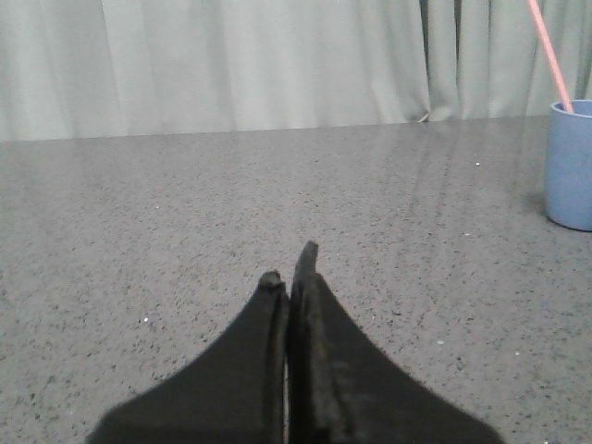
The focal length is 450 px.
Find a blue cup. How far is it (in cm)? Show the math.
Position in the image: (568, 162)
Edges: (567, 112), (567, 227)
Size in the image = 227 - 112 = 115 px
Actual size: about 10.5 cm
Depth = focal length * actual size / size in the image = 450 * 10.5 / 115 = 41.1 cm
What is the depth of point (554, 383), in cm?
25.0
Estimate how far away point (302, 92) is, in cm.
77.1
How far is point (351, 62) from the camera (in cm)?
75.5
